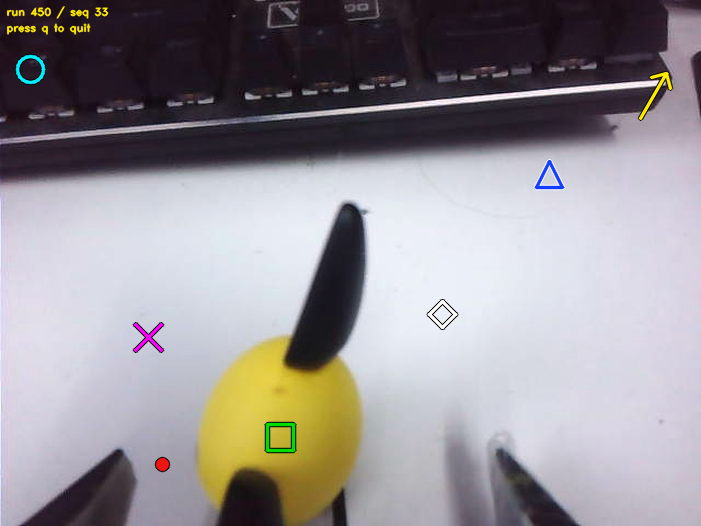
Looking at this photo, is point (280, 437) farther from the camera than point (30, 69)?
No.
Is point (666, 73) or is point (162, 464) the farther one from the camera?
Point (666, 73).
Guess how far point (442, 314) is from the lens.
14.6cm.
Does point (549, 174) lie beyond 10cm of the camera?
Yes.
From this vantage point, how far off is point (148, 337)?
14.4cm.
